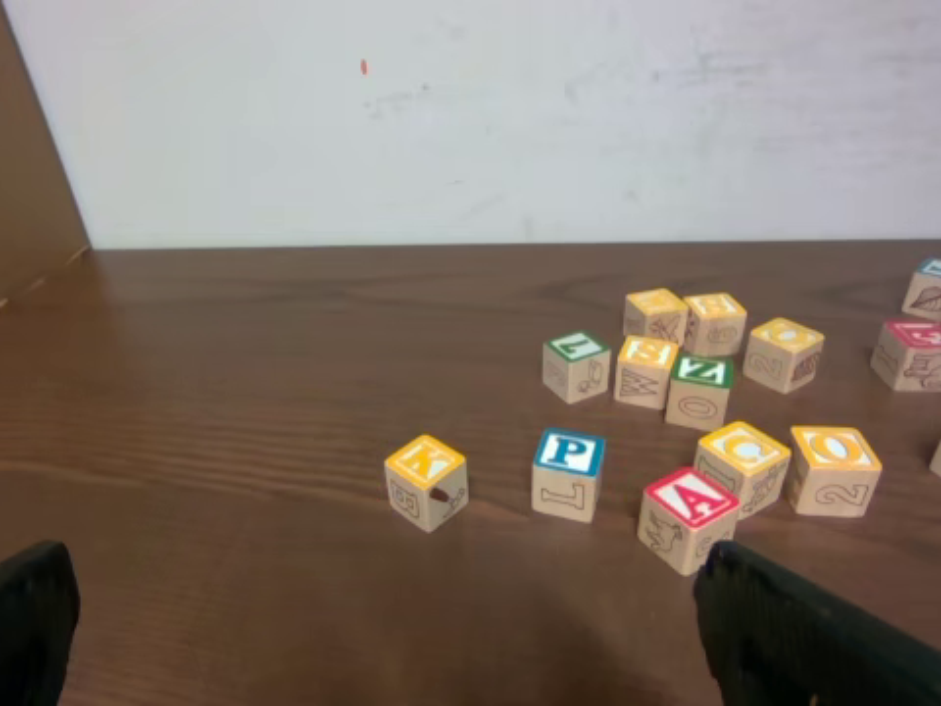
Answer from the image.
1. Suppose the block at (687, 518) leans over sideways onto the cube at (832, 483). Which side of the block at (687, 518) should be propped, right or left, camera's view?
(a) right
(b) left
(a) right
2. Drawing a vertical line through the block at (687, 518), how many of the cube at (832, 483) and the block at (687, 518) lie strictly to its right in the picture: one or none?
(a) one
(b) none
(a) one
